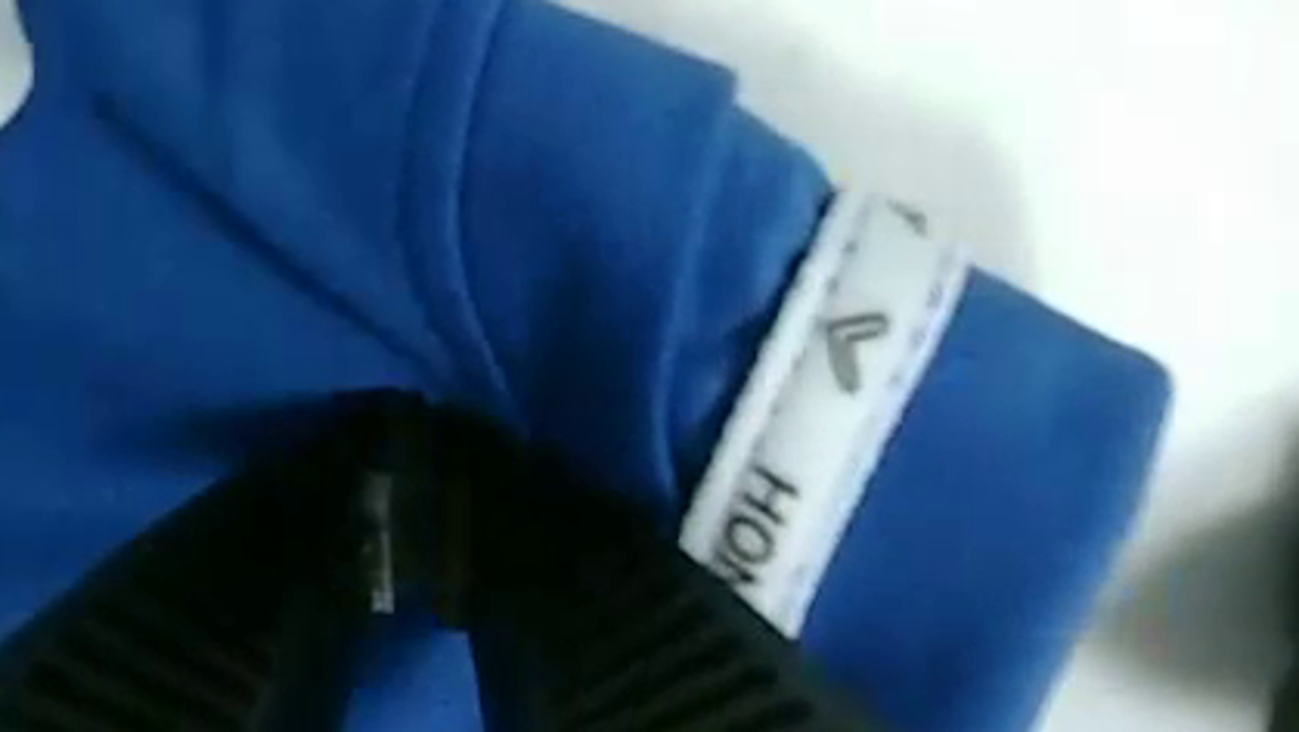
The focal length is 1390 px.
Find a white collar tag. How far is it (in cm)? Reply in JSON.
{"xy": [807, 395], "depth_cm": 11.1}
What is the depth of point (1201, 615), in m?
0.127
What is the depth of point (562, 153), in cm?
10.6
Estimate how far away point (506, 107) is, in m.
0.105
